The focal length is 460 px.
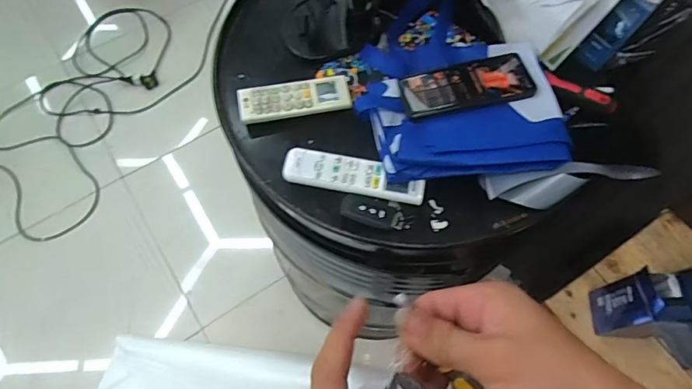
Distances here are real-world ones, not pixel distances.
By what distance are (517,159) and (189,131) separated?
154.9cm

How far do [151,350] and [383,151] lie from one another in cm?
105.1

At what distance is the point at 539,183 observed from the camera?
571mm

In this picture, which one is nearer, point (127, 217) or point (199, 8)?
point (127, 217)

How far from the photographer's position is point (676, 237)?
0.712 metres

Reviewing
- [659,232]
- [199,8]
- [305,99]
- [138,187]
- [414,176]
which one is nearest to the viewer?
[414,176]

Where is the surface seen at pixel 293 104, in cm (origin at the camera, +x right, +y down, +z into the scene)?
(-7.1, -12.1, 62.1)

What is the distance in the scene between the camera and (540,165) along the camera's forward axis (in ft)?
1.774

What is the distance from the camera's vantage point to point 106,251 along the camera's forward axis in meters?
1.514

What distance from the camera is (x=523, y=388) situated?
0.747 feet

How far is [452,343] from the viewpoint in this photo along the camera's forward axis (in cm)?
25.5

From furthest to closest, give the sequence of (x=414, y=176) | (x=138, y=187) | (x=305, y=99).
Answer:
1. (x=138, y=187)
2. (x=305, y=99)
3. (x=414, y=176)

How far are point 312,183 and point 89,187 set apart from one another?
1.273 metres

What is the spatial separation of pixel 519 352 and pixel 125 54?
193.9 centimetres

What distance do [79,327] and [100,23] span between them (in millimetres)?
1166

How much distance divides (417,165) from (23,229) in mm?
1476

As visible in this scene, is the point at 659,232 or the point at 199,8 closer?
the point at 659,232

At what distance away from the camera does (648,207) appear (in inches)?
35.16

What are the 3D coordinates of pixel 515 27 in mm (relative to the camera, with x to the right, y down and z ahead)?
(235, -230, 636)

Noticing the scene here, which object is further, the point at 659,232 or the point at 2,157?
the point at 2,157

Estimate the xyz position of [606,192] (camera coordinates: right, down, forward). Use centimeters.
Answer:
(53.5, -0.4, 94.7)

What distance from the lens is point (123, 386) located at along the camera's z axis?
4.166 ft

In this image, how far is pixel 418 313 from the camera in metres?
0.268
